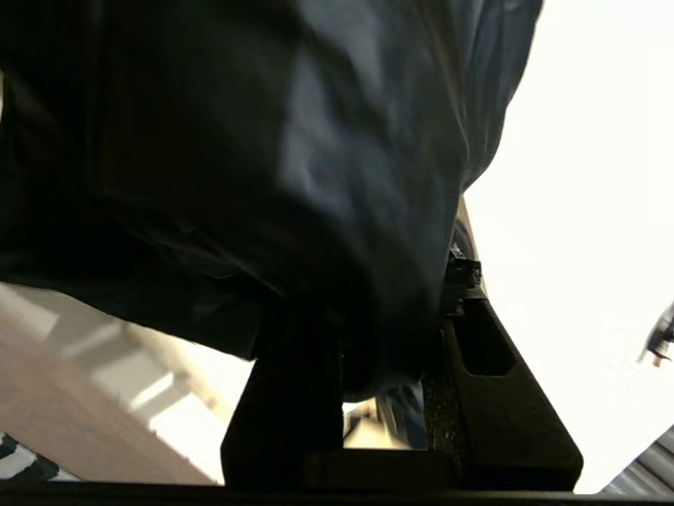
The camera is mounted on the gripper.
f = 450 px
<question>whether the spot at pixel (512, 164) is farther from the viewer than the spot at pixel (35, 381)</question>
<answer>no</answer>
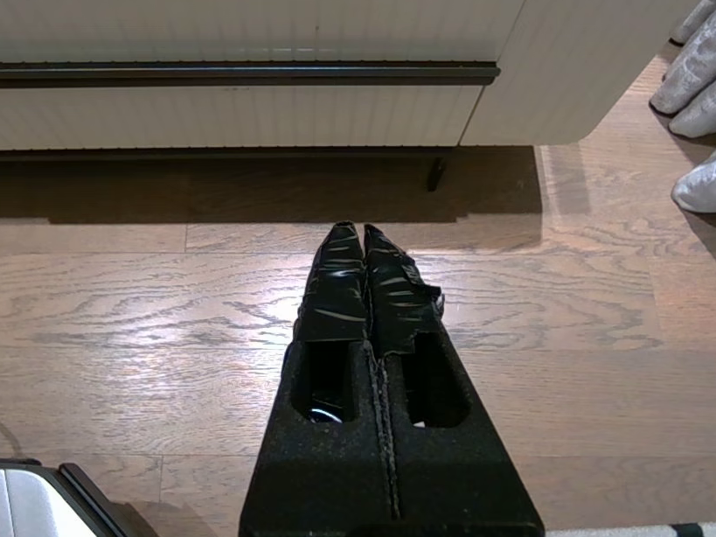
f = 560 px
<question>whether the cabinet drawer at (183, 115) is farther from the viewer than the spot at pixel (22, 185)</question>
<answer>no</answer>
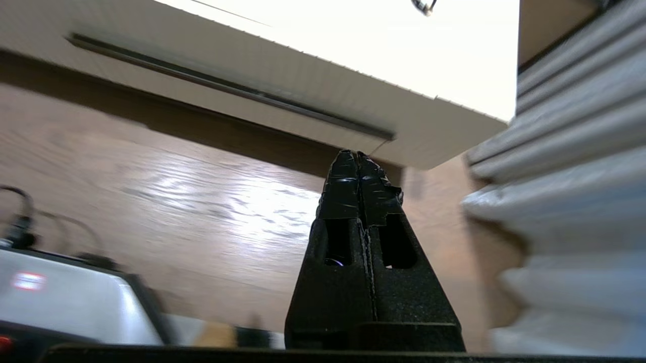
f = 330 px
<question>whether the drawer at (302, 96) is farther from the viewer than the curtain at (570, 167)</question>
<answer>no</answer>
